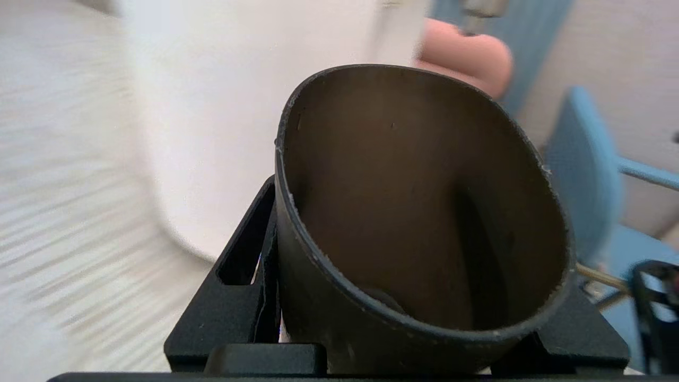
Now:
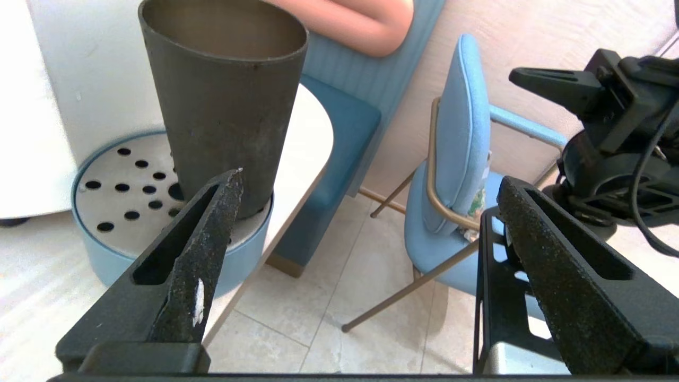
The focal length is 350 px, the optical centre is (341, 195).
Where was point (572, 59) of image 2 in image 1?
out of view
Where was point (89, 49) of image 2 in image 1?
hidden
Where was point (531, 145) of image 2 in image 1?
[651, 192]
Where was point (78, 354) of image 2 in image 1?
on the gripper
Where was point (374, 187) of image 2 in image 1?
hidden
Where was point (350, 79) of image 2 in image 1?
hidden
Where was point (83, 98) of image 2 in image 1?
hidden
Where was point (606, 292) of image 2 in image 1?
on the gripper
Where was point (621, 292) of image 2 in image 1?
on the gripper
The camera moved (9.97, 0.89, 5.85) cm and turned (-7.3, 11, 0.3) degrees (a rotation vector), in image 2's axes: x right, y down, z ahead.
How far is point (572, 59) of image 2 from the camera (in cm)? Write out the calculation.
Match in image 1: out of view, so can't triangulate
Depth ≈ 105.6 cm
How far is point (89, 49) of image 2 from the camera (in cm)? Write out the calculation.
Match in image 1: hidden, so can't triangulate
Depth ≈ 19.6 cm
